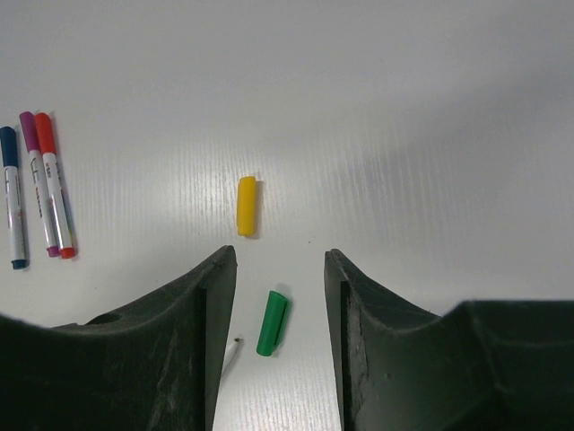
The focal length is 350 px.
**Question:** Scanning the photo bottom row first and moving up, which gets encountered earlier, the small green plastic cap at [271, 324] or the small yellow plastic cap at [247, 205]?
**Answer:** The small green plastic cap.

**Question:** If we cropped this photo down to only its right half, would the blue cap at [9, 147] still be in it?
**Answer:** No.

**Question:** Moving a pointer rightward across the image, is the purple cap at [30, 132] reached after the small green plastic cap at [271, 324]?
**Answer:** No.

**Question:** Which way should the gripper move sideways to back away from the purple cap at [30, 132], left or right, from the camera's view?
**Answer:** Right.

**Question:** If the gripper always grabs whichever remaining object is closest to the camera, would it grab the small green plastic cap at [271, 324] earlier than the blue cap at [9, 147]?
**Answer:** Yes.

